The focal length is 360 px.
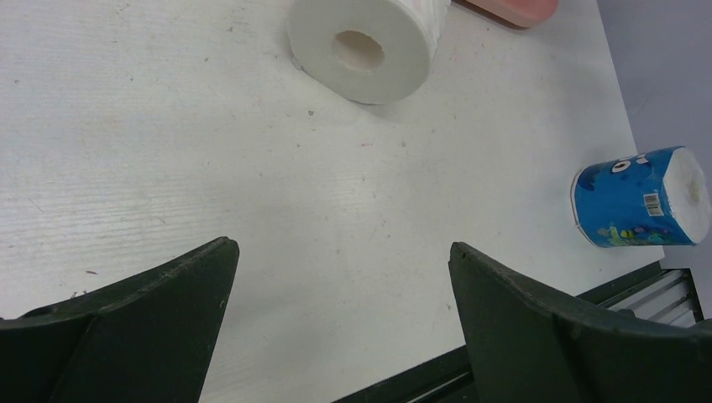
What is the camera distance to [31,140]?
20.4 centimetres

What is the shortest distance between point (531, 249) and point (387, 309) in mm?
204

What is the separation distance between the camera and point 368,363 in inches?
11.11

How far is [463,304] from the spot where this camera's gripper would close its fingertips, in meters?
0.052

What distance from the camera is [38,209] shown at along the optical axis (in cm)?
20.0

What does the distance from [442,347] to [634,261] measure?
383 mm

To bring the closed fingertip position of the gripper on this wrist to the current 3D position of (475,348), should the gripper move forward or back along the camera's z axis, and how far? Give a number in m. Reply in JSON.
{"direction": "back", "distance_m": 0.032}

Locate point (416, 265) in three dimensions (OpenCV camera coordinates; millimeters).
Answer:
(56, 53, 322)

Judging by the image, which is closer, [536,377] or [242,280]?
[536,377]

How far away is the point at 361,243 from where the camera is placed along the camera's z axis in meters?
0.299

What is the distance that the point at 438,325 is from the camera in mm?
323

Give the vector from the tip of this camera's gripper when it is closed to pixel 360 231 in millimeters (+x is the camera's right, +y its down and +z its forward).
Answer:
(11, 4, 151)

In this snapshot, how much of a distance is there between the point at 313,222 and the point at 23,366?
0.227 meters

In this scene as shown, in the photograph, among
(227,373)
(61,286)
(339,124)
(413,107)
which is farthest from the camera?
(413,107)

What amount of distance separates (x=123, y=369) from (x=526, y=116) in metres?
0.474

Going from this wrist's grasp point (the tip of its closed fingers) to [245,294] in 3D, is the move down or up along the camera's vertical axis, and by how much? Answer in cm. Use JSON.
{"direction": "down", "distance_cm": 4.3}

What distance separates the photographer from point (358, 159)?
12.28 inches

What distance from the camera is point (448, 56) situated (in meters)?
0.393

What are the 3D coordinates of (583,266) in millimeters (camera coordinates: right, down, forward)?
(286, 75, 450)

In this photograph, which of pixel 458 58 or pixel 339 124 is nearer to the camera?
pixel 339 124

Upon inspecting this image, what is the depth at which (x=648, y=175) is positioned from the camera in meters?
0.391

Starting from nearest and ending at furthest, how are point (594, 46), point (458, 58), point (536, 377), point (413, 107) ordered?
1. point (536, 377)
2. point (413, 107)
3. point (458, 58)
4. point (594, 46)

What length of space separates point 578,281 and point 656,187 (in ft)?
0.442

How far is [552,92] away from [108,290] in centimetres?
54.4

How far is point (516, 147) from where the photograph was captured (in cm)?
42.5

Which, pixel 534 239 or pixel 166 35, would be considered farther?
pixel 534 239

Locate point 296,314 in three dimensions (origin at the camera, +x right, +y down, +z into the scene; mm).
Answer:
(-41, 78, 262)
